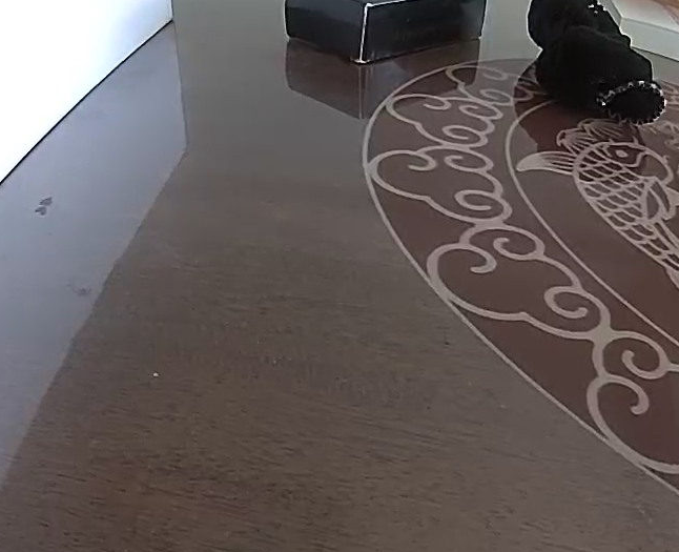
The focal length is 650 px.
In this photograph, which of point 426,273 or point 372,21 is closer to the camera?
point 426,273

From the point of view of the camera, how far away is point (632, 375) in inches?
6.46

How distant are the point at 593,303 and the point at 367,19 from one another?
0.623ft

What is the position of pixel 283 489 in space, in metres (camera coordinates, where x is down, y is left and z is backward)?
(0.045, 0.012, -0.131)

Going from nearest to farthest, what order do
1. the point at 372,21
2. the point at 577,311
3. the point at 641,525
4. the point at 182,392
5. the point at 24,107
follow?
1. the point at 641,525
2. the point at 182,392
3. the point at 577,311
4. the point at 24,107
5. the point at 372,21

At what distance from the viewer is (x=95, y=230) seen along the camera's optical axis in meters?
0.202

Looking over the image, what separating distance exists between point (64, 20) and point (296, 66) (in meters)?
0.114

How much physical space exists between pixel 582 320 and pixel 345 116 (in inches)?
5.45

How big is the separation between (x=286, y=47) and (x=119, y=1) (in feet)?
0.302

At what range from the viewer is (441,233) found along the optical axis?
20.6 centimetres

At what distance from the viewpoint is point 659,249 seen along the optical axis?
0.702 feet

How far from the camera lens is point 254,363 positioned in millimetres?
159

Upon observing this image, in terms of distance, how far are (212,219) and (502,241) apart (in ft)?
0.304

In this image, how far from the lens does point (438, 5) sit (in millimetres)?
336

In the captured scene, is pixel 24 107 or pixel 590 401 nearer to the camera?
pixel 590 401

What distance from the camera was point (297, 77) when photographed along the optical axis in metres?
0.306

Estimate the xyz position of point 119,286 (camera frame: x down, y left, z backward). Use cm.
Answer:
(0.1, 6.3, -18.0)

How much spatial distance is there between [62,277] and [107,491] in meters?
0.080

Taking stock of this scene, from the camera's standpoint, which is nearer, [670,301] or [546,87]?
[670,301]

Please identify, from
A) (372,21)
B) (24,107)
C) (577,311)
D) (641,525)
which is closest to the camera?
(641,525)

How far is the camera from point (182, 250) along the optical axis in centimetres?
19.3

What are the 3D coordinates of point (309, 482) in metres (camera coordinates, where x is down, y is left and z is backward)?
(0.044, 0.006, -0.133)

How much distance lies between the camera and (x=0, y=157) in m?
0.226
